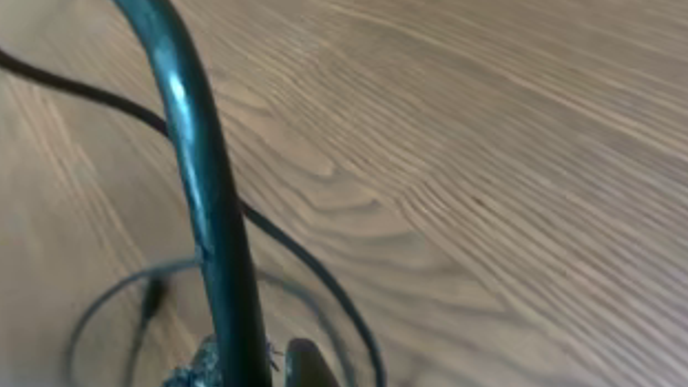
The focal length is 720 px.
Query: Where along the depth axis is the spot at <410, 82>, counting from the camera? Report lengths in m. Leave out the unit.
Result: 0.403
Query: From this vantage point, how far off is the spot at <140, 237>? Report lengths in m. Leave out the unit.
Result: 0.464
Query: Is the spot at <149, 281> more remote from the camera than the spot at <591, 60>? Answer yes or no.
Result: yes
